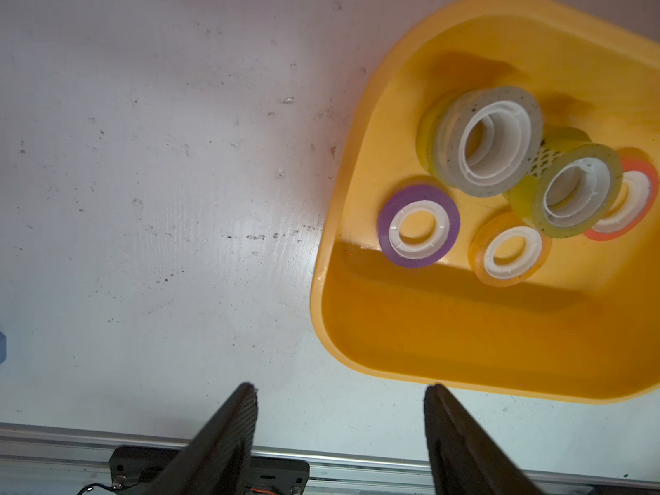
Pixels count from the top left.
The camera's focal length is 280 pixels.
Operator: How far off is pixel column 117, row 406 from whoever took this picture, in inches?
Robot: 10.1 in
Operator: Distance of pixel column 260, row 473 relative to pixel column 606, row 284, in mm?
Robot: 365 mm
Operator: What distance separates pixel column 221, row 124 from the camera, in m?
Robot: 0.156 m
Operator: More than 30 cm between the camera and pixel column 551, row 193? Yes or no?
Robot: no
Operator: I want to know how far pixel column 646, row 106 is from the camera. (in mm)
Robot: 129 mm
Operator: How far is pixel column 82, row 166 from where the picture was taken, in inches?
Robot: 6.4 in
